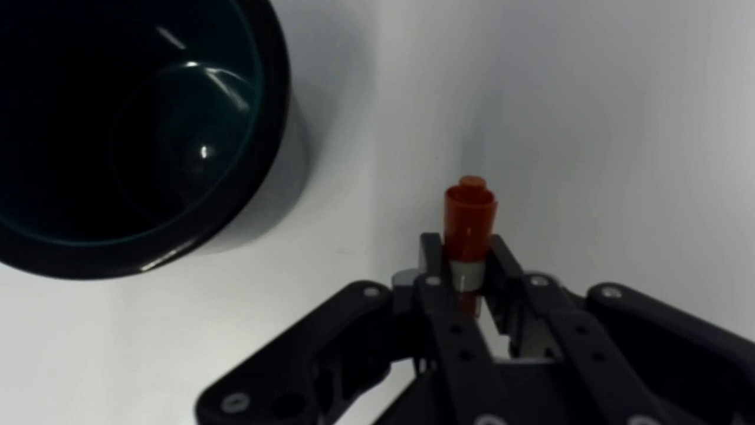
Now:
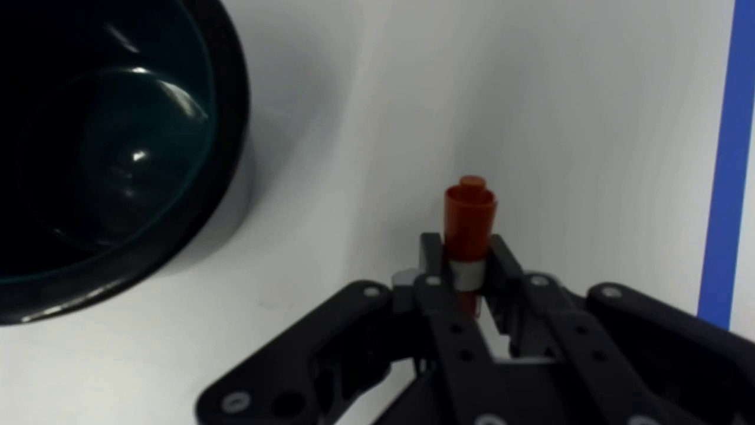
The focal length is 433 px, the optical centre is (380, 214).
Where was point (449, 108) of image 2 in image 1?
[478, 33]
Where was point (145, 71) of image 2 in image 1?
[198, 64]
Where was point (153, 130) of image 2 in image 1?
[215, 115]
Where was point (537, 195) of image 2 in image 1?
[586, 98]
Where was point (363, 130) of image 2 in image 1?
[399, 74]
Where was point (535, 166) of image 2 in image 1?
[578, 69]
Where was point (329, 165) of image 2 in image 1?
[374, 114]
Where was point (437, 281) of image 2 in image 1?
on the gripper
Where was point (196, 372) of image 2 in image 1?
hidden
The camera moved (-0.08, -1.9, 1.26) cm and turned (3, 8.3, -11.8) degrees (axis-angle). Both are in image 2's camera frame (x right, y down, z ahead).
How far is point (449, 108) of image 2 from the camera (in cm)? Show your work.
Match in image 1: (478, 33)
Lens distortion: small
Corrected for the turn = (478, 33) rotated by (-3, -8.3, 11.8) degrees = (444, 80)
Shift in y = 80 - 108 = -28 px
Pixels from centre = 80 - 214 = -134 px
Depth = (focal length * move down - pixels from centre * move ahead) / shift = (433 * (-1.9) - (-134) * 1.26) / (-28) = (-822.7 - (-168.84)) / (-28) = -653.86 / (-28) = 23.4 cm
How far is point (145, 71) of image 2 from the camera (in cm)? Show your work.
Match in image 1: (198, 64)
Lens distortion: small
Corrected for the turn = (198, 64) rotated by (-3, -8.3, 11.8) degrees = (159, 37)
Shift in y = 37 - 71 = -34 px
Pixels from centre = 37 - 214 = -177 px
Depth = (focal length * move down - pixels from centre * move ahead) / shift = (433 * (-1.9) - (-177) * 1.26) / (-34) = (-822.7 - (-223.02)) / (-34) = -599.68 / (-34) = 17.6 cm
